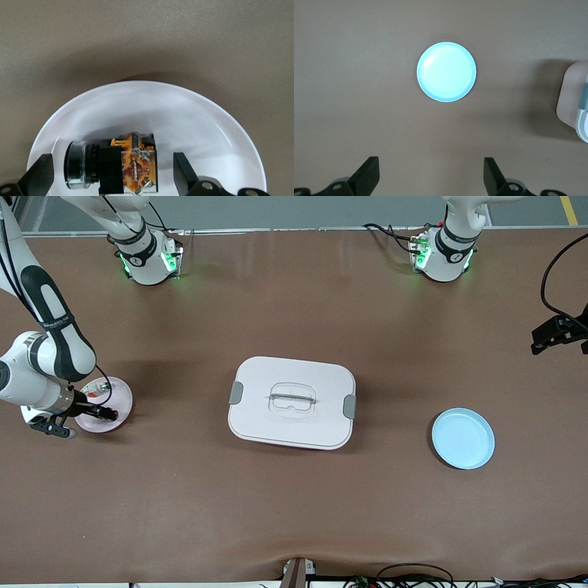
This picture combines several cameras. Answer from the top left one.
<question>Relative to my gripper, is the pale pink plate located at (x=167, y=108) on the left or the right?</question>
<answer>right</answer>
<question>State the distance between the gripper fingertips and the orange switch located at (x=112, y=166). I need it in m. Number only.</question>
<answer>0.017</answer>
